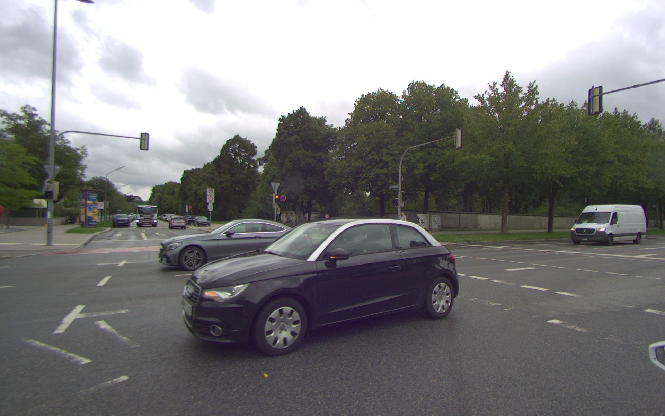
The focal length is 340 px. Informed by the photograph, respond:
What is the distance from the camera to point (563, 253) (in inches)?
560

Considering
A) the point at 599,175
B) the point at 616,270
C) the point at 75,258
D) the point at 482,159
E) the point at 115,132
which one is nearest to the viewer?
the point at 616,270

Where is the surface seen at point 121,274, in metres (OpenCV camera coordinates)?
(-5.17, 1.48, 8.26)

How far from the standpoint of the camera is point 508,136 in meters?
25.8

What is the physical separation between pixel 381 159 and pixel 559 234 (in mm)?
16640

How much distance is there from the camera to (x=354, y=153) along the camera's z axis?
34358 mm

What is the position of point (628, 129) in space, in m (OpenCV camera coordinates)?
(34.17, -9.00, 39.66)

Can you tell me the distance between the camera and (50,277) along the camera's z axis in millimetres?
7765

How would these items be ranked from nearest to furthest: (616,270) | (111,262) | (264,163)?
(616,270) → (111,262) → (264,163)

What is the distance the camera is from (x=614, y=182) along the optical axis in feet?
113

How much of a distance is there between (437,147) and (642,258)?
19.6 metres

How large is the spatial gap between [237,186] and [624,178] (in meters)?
60.2

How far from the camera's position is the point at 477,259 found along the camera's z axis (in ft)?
37.8

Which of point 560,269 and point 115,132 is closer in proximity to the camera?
point 560,269

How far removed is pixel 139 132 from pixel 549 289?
2114 cm

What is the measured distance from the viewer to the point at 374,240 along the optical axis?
470 centimetres

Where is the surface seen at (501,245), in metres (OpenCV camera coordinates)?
(9.04, 1.84, 18.57)

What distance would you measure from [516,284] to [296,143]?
110 feet

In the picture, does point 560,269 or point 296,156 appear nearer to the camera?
point 560,269

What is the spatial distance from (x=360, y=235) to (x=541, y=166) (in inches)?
1003

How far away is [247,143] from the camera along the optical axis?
69188mm

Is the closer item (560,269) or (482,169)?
(560,269)

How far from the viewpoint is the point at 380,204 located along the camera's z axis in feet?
123
